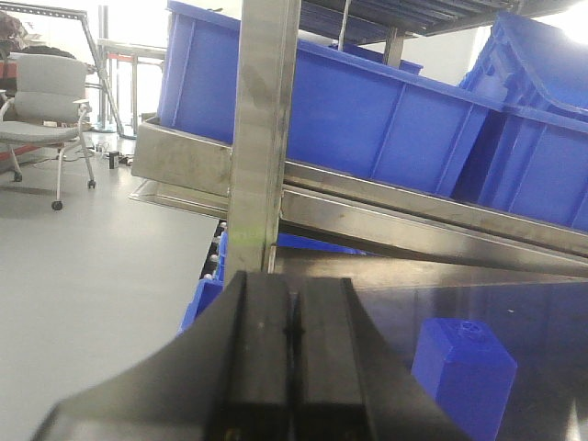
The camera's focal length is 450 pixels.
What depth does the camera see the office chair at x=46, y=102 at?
It's about 288.5 centimetres away.

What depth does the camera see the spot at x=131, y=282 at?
It's about 186.7 centimetres away.

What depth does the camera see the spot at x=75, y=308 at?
It's about 164.3 centimetres away.

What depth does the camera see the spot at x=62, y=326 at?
It's about 153.1 centimetres away.

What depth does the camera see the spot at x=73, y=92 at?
It's about 292.6 centimetres away.

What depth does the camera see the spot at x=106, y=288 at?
It's about 179.6 centimetres away.

